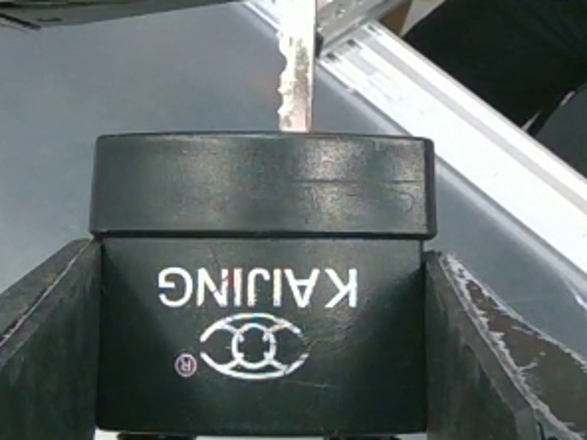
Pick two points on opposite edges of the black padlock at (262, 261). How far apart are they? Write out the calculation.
Physical size ≈ 4.6 cm
Endpoints: (262, 133), (262, 435)
Size in the image = 435 - 133 = 302 px
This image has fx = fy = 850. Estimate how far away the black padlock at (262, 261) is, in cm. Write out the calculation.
Distance from the camera = focal length · physical size / size in the image = 850 · 4.6 / 302 = 12.9 cm
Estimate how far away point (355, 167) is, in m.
0.135
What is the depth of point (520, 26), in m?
1.077
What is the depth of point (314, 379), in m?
0.130
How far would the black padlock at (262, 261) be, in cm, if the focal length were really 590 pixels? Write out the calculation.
Distance from the camera = focal length · physical size / size in the image = 590 · 4.6 / 302 = 9.0 cm
